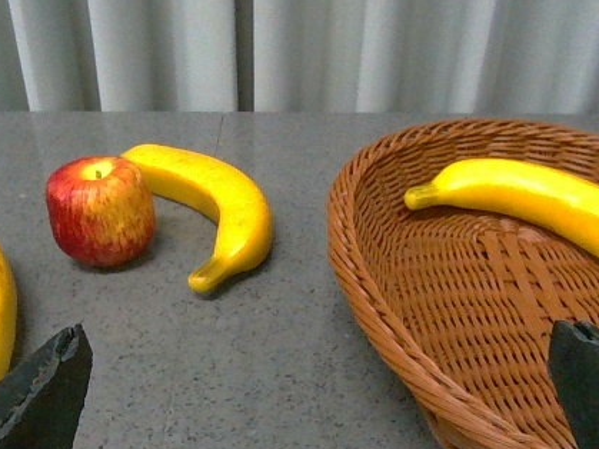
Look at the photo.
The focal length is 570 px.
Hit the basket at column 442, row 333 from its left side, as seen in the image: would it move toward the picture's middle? no
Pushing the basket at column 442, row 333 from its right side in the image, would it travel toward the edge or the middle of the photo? the middle
